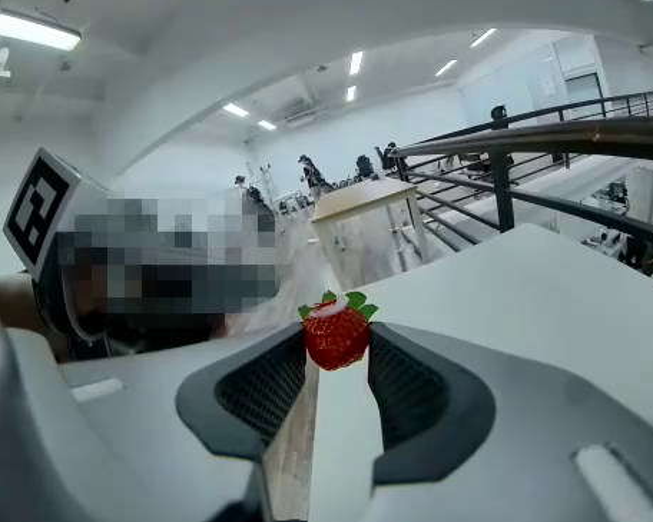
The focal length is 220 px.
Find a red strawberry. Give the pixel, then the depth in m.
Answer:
(335, 333), 0.103 m

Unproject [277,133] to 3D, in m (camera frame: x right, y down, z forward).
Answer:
(-1.334, -3.241, 4.891)

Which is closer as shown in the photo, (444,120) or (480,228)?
(480,228)

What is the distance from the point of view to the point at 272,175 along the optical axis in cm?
554.2

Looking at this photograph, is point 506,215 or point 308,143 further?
point 308,143

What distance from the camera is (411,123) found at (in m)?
4.668

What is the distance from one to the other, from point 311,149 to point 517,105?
5449mm

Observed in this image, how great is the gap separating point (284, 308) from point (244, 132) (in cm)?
494.7

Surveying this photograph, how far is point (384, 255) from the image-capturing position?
235.0cm

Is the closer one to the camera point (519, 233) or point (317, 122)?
point (519, 233)

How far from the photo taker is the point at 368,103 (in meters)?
4.485

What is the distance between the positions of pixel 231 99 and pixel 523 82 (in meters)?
6.129

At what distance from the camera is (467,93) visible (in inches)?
164.49

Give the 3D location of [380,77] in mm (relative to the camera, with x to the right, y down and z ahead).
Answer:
(1322, -4558, 4097)

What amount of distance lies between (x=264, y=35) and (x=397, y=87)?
14.207 ft

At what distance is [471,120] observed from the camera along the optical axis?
14.561 feet

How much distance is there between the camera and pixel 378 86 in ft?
13.862

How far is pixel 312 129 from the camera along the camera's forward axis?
482.5 centimetres
